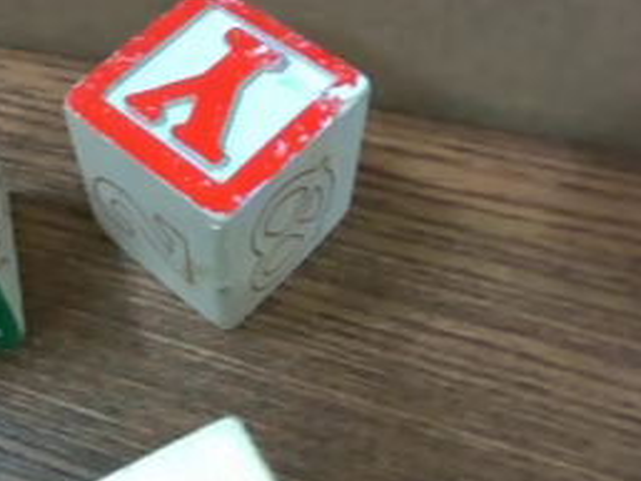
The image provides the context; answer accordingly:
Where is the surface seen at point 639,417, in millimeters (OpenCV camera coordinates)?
(43, 25, 122)

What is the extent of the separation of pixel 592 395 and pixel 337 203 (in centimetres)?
4.5

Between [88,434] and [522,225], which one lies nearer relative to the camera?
[88,434]

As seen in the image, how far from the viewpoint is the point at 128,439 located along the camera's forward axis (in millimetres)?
112

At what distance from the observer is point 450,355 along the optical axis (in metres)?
0.12

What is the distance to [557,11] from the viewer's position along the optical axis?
0.13 meters

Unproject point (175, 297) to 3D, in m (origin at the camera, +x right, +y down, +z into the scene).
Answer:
(-0.023, 0.009, 0.125)

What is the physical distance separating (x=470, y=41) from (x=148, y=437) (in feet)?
0.27

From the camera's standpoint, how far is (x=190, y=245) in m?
0.11

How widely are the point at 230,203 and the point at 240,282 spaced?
0.02 metres

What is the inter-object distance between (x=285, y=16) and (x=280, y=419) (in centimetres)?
6.8

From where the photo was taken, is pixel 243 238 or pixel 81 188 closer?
pixel 243 238

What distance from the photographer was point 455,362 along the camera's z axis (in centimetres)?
12.4

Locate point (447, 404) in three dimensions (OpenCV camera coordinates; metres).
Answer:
(0.017, 0.024, 0.120)

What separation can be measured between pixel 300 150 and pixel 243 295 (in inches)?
0.98

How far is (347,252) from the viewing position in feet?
0.44

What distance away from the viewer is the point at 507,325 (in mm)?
128

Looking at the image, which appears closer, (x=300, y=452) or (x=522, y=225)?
(x=300, y=452)

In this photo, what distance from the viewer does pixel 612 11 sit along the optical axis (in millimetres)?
132

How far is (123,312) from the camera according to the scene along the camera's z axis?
0.405ft
